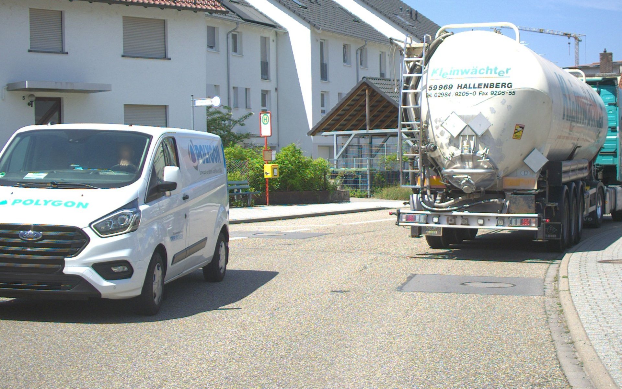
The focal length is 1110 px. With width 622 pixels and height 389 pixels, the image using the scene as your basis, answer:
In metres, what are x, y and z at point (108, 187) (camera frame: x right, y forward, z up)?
(-1.98, 10.97, 0.03)

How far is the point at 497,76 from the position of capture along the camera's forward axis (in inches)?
686

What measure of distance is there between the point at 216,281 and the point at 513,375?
22.6 feet

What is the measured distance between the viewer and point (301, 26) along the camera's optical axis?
190 ft

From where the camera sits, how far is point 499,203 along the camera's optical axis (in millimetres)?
17646

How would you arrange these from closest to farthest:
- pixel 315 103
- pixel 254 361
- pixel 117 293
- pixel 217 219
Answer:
pixel 254 361
pixel 117 293
pixel 217 219
pixel 315 103

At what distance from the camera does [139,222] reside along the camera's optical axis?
35.7 ft

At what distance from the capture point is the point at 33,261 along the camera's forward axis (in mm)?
10700

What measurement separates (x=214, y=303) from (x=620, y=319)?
437 centimetres

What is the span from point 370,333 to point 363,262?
7009 mm

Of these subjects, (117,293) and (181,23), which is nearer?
(117,293)

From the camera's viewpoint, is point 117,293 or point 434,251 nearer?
point 117,293

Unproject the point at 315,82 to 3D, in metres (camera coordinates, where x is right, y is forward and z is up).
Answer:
(0.35, 57.58, 5.56)

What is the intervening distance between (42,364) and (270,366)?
175 centimetres

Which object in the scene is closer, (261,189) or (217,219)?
(217,219)

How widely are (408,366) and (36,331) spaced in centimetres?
360

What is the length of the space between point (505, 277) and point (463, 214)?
2142 mm

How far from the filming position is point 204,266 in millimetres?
13332

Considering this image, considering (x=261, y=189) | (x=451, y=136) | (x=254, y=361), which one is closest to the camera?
(x=254, y=361)

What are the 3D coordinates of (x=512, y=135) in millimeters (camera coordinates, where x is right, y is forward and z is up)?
(3203, 17491, 855)

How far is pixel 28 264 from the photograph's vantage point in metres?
10.8

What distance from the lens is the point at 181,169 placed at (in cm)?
1167

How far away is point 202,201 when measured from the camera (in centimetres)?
1287
